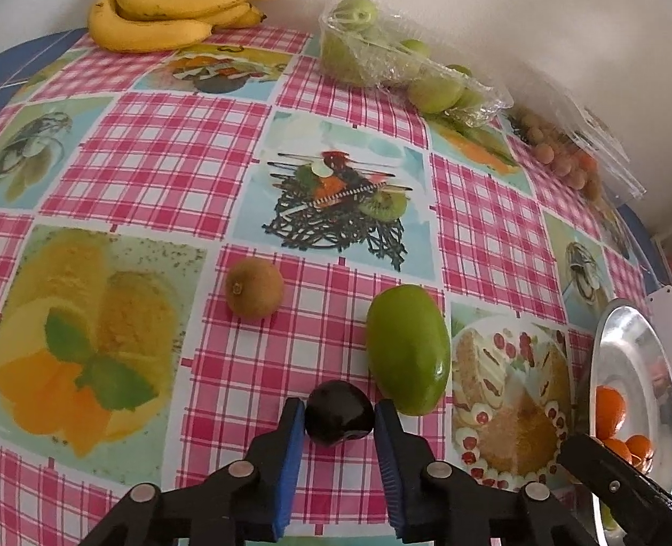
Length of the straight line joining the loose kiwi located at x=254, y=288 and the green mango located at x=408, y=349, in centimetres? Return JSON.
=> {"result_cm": 6.4}
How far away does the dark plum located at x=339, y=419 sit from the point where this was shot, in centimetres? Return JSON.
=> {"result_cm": 11.0}
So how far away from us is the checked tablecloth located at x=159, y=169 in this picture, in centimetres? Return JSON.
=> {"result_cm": 16.4}
